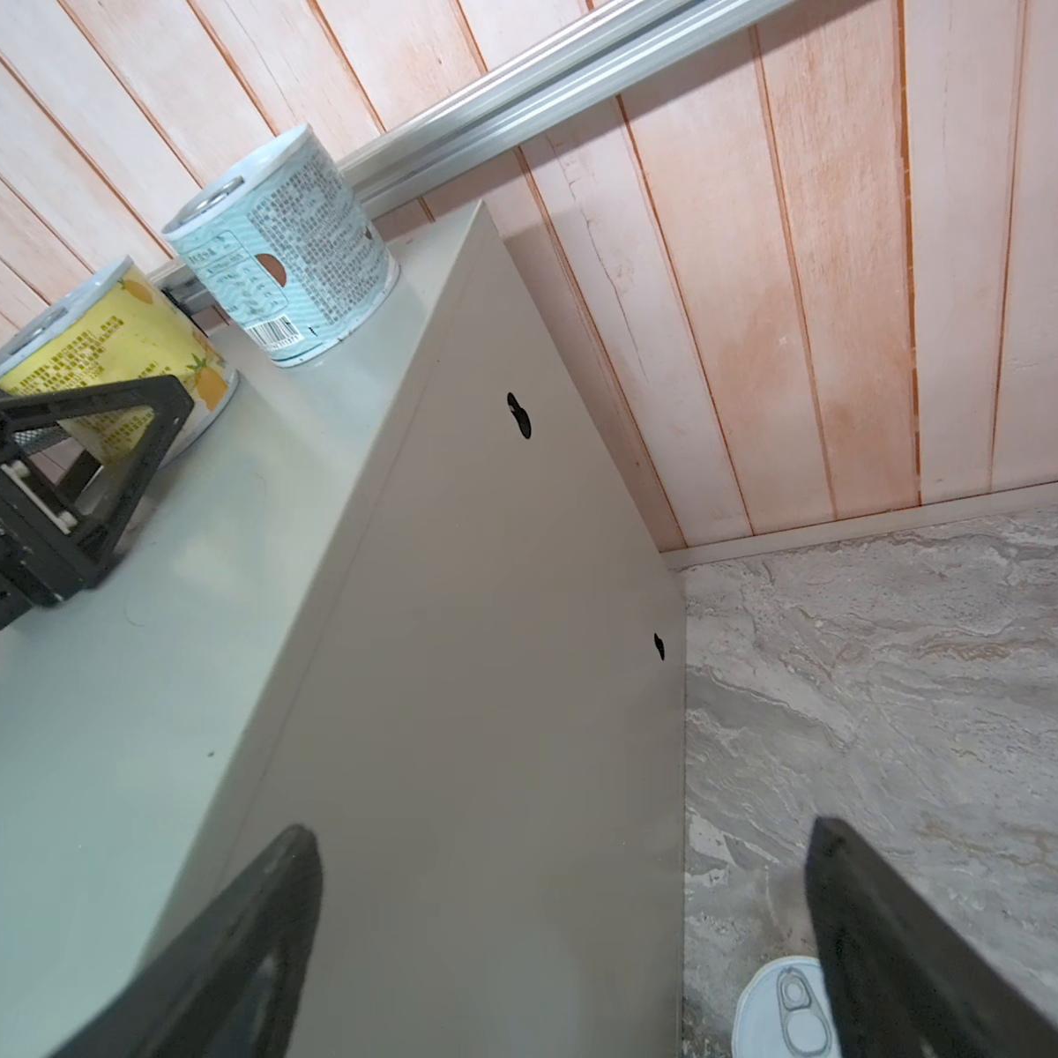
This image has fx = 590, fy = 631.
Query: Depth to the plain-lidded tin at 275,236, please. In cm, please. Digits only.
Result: 23.0
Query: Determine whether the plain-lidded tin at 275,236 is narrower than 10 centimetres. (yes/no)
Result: yes
